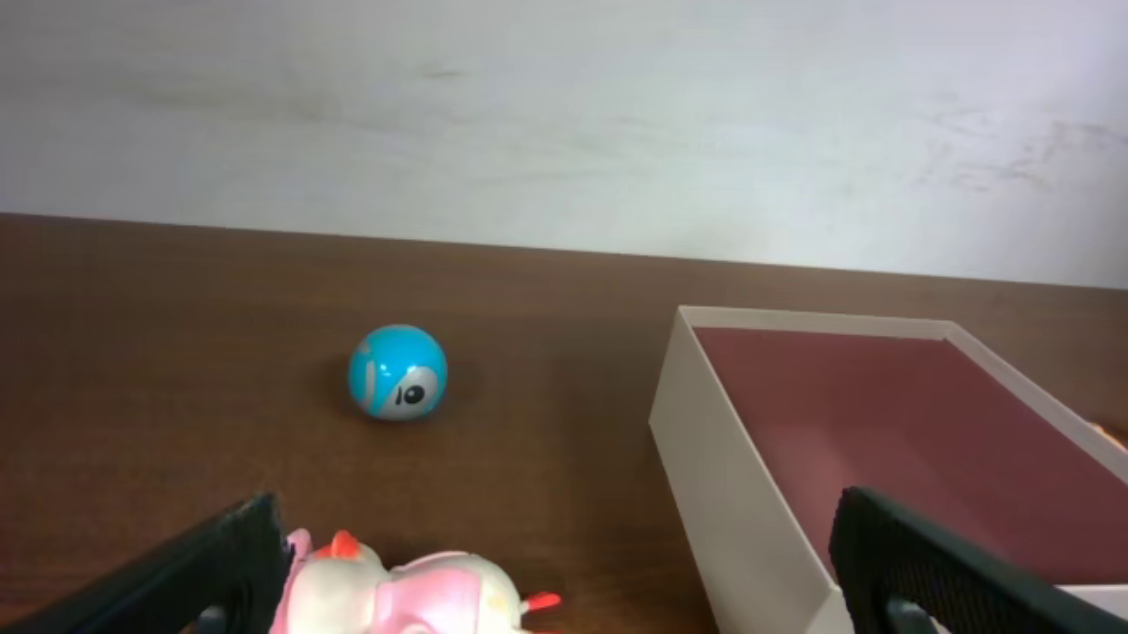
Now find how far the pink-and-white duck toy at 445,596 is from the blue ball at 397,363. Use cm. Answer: 15.4 centimetres
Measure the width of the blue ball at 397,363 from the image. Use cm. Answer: 5.6 centimetres
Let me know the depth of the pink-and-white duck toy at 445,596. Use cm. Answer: 21.0 centimetres
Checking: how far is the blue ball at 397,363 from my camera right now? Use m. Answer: 0.332 metres
